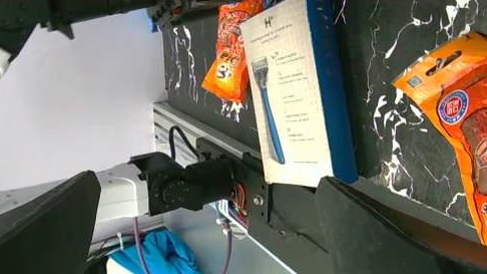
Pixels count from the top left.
Relative to the gripper, the orange bag at x=227, y=76 is on the right.
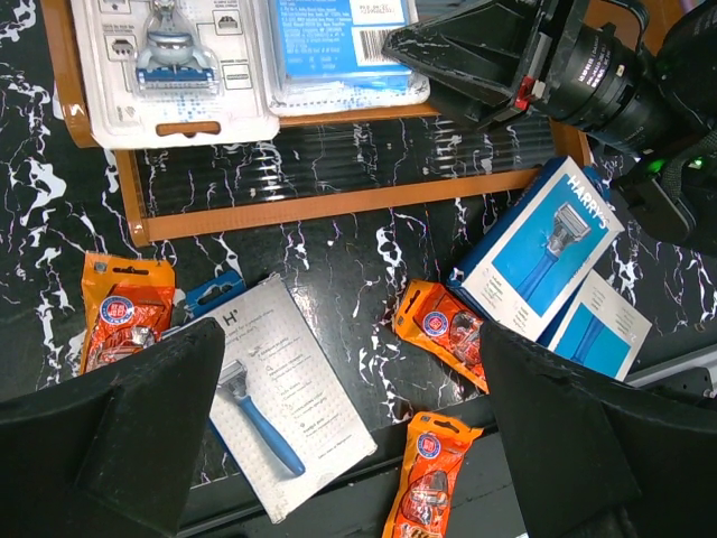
Relative to the gripper, the blue razor box at x=332, y=39 is on the left.
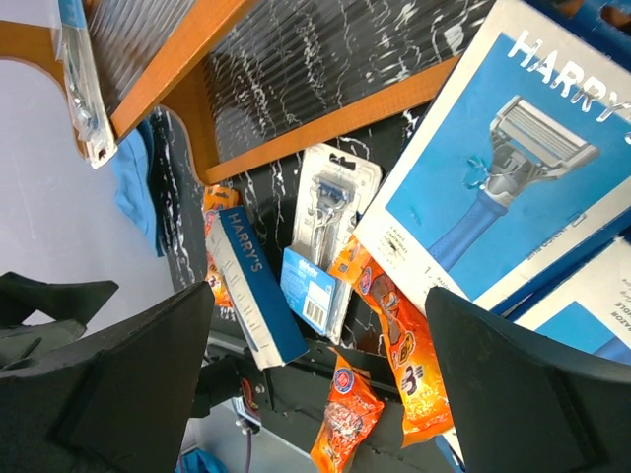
Relative to the gripper, the orange bag at x=412, y=360 is on the right.
